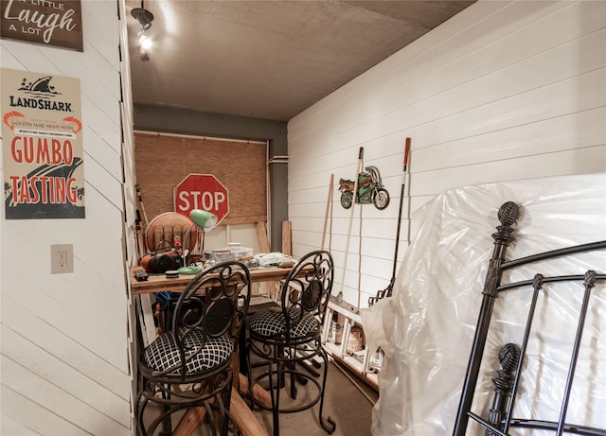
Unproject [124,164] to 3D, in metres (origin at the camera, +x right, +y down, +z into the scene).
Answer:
(-0.85, -0.26, 1.48)

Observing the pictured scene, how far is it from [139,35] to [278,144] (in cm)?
250

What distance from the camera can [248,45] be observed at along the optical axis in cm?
248

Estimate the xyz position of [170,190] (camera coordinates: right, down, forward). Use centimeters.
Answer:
(-176, -37, 413)

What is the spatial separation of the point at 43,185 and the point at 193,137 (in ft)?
10.4

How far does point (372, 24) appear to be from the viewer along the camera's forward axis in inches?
86.4

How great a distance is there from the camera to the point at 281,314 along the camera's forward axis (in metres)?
1.98

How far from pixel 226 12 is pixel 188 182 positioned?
8.39 ft

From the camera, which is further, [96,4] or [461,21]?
[461,21]

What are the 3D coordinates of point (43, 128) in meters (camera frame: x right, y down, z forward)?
(-1.06, -0.37, 1.27)

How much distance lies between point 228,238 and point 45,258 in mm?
3266

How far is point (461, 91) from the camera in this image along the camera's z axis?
2.04 m

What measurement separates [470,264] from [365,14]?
177 centimetres

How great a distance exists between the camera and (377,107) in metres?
2.81

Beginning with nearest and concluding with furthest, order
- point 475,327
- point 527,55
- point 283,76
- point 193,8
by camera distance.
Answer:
1. point 475,327
2. point 527,55
3. point 193,8
4. point 283,76

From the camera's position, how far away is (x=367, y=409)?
7.16 ft

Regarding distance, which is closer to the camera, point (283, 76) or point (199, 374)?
point (199, 374)

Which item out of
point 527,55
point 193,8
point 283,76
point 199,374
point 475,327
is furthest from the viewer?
point 283,76

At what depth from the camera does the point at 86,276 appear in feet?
4.47

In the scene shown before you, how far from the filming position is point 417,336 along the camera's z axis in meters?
1.42

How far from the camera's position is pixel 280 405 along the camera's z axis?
2.23m

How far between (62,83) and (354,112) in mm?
2427
